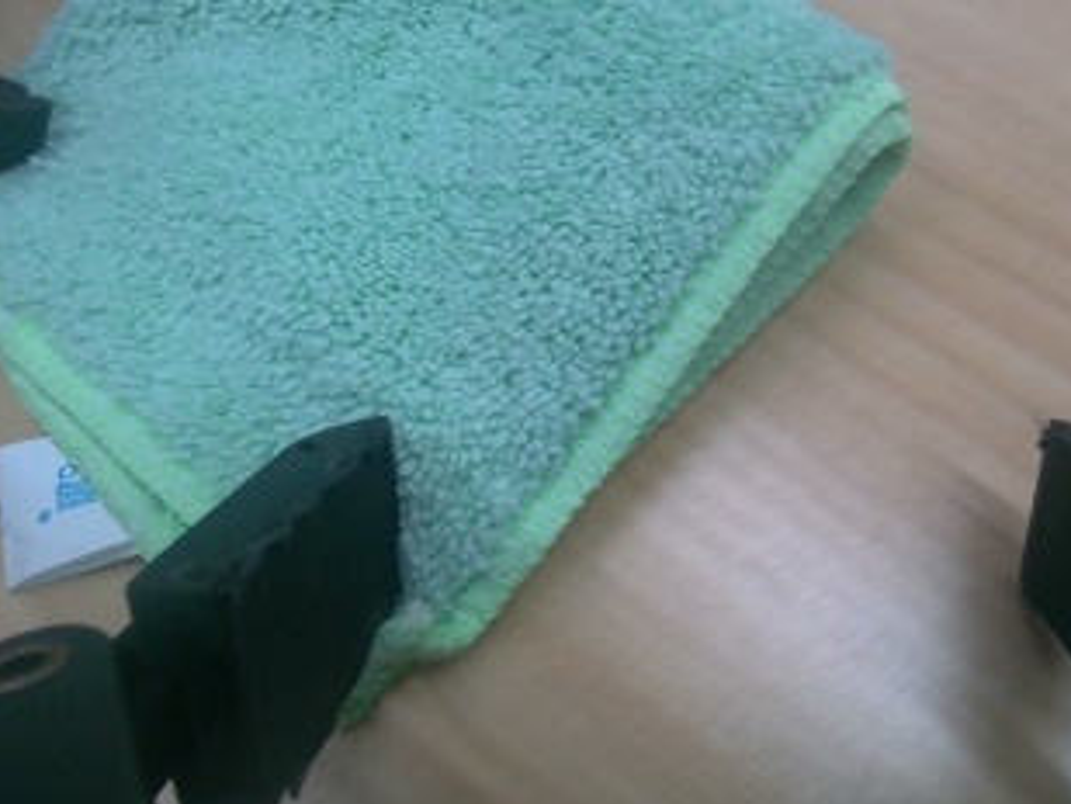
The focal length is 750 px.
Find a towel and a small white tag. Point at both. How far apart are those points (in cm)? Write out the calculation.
Towel: at (452, 216), depth ≈ 10.5 cm
Small white tag: at (64, 538), depth ≈ 10.3 cm
Gap across the image ≈ 7.0 cm
Depth gap = 10.5 − 10.3 = 0.2 cm
Straight-line distance = √(gap across the image² + depth gap²) = √(7.0² + 0.2²) = 7.0 cm
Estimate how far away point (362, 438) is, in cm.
8.5
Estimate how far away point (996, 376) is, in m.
0.113
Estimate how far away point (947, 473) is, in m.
0.106
